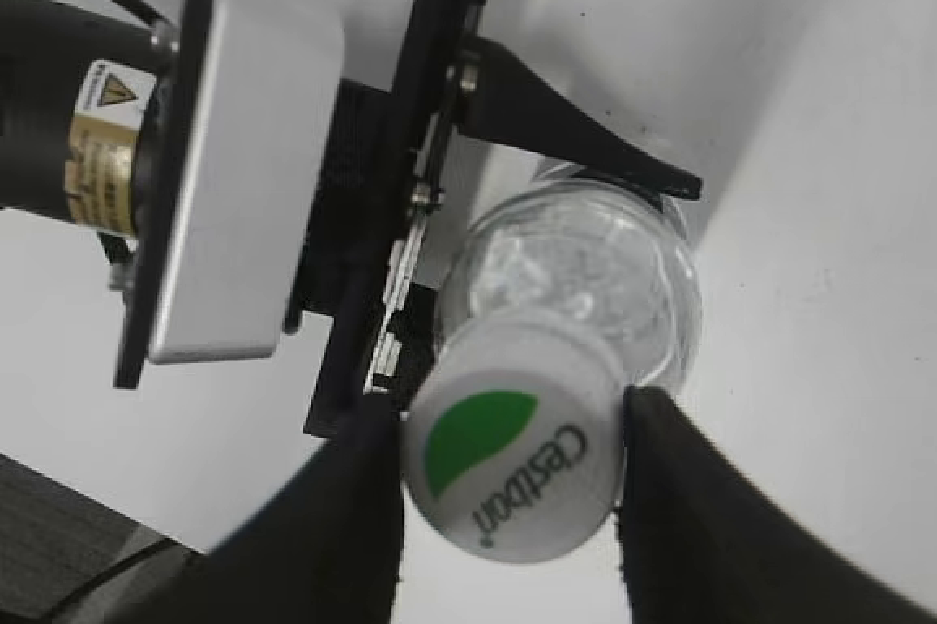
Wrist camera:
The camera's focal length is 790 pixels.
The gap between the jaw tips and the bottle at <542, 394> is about 2 centimeters.
